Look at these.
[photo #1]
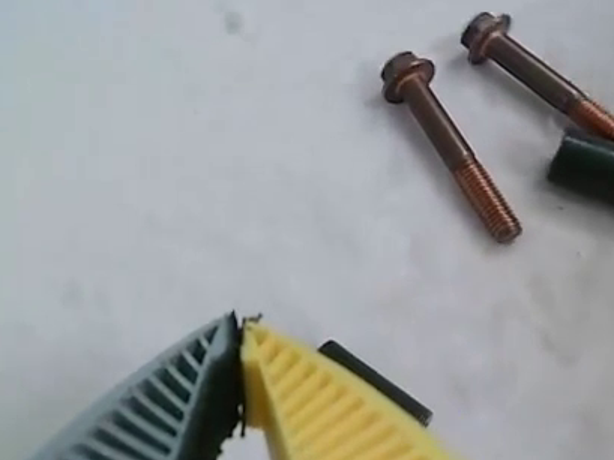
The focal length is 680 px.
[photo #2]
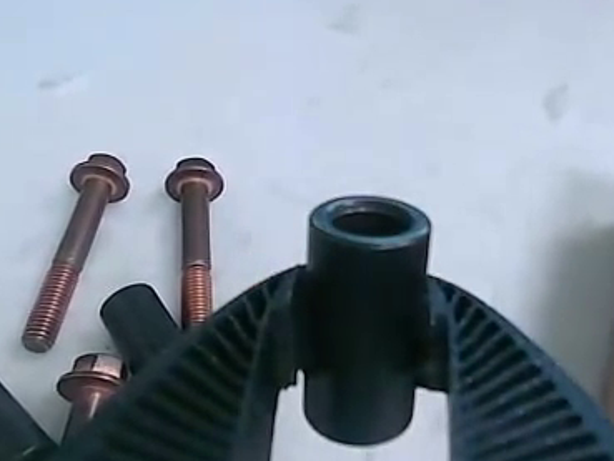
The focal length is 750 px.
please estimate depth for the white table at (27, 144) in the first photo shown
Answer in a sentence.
The white table at (27, 144) in the first photo shown lies at roughly 0.251 m from the camera.

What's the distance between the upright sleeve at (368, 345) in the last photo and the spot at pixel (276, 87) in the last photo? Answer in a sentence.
The distance separating the upright sleeve at (368, 345) in the last photo and the spot at pixel (276, 87) in the last photo is roughly 0.219 m.

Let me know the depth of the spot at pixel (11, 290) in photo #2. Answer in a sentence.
The range from the camera to the spot at pixel (11, 290) in photo #2 is 0.253 m.

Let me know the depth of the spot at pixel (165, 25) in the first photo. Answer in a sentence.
The distance from the camera to the spot at pixel (165, 25) in the first photo is 0.277 m.

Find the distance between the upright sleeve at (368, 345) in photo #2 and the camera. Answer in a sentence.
The picture puts the upright sleeve at (368, 345) in photo #2 at a depth of 0.125 m.

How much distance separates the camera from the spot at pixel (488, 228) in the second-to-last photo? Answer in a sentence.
In camera coordinates, the spot at pixel (488, 228) in the second-to-last photo has a depth of 0.216 m.

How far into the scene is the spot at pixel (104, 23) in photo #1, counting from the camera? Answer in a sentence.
In camera coordinates, the spot at pixel (104, 23) in photo #1 has a depth of 0.282 m.

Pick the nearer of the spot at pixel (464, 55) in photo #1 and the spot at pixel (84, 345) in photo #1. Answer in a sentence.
Between the spot at pixel (464, 55) in photo #1 and the spot at pixel (84, 345) in photo #1, the one that comes first in depth is the spot at pixel (84, 345) in photo #1.

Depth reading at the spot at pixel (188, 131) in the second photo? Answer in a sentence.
The depth of the spot at pixel (188, 131) in the second photo is 0.307 m.

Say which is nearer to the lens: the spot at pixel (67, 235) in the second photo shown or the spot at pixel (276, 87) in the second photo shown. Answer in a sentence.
Between the spot at pixel (67, 235) in the second photo shown and the spot at pixel (276, 87) in the second photo shown, the lens is nearest to the spot at pixel (67, 235) in the second photo shown.

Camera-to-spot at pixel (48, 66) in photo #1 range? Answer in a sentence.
The depth of the spot at pixel (48, 66) in photo #1 is 0.271 m.

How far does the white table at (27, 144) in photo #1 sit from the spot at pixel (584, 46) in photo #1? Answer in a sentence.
In the real scene, the spot at pixel (584, 46) in photo #1 and the white table at (27, 144) in photo #1 are separated by 0.211 m, point to point.

